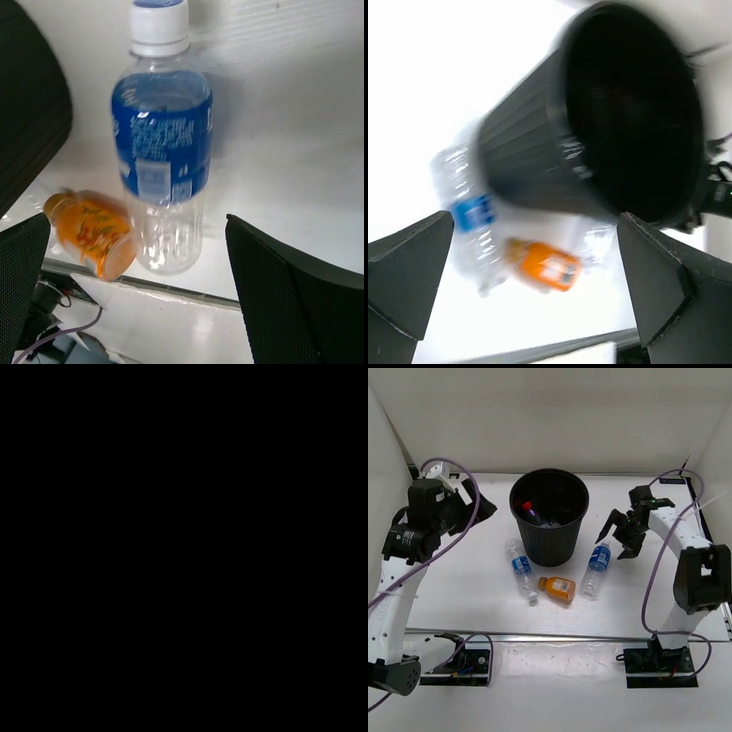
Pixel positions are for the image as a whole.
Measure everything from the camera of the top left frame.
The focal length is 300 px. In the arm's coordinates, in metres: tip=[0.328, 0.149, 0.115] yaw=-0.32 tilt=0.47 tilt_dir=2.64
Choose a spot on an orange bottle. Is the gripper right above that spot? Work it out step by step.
Orange bottle: at (93, 230)
Spot straight below the gripper: (167, 175)
Error right in the picture ≈ -0.083 m
Error up in the picture ≈ -0.130 m
Picture right, in the arm's axes = (cos(yaw), sin(yaw)) = (cos(-0.32), sin(-0.32)) = (0.949, -0.315)
Picture up, in the arm's axes = (-sin(yaw), cos(yaw)) = (0.315, 0.949)
Move = error right × picture right + error up × picture up = -0.083 × (0.949, -0.315) + (-0.130) × (0.315, 0.949) = (-0.120, -0.097) m
Target = tip + move = (0.328, 0.149) + (-0.120, -0.097) = (0.208, 0.052) m
Length of the move = √((-0.120)² + (-0.097)²) = 0.154 m
Lined up (within 0.02 m)? 0.154 ≥ 0.02, so no
